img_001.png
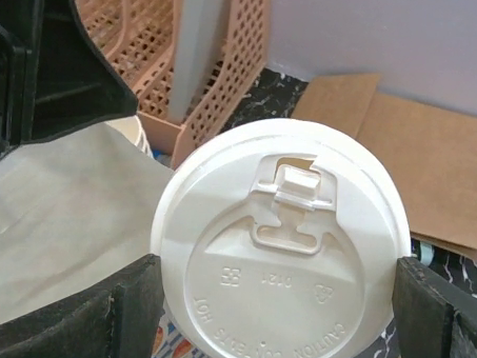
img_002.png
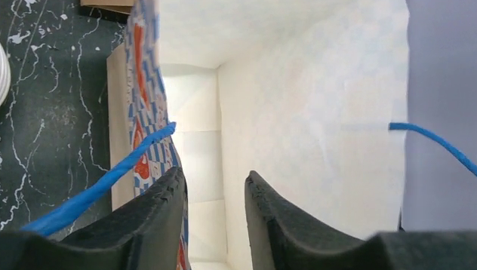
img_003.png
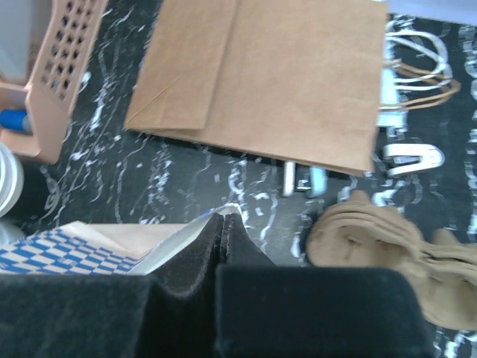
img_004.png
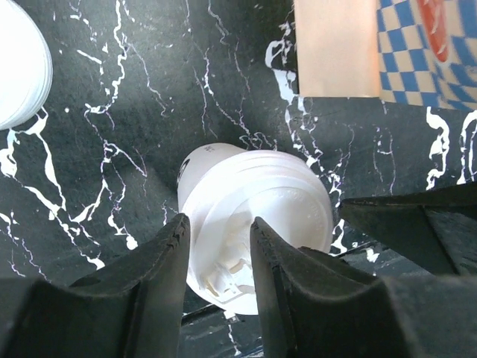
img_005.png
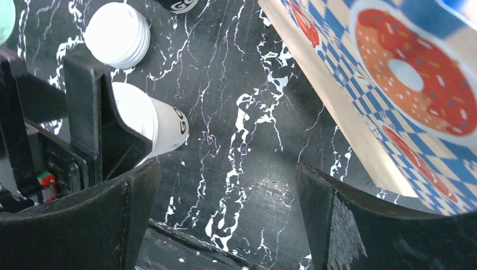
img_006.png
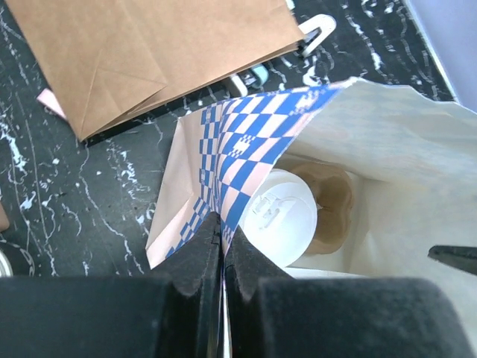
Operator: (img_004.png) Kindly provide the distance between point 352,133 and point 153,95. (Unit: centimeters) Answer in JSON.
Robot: {"result_cm": 17.9}
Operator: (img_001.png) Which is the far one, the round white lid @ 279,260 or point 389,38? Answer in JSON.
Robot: {"result": "point 389,38"}
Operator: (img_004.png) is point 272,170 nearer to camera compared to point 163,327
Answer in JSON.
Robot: {"result": false}
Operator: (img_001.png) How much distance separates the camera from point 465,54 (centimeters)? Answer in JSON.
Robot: {"result_cm": 62.6}
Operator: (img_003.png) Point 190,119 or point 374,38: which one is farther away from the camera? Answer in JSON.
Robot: {"result": "point 374,38"}
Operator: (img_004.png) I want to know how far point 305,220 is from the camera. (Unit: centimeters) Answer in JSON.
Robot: {"result_cm": 16.4}
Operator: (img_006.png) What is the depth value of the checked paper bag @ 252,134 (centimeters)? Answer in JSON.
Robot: {"result_cm": 12.5}
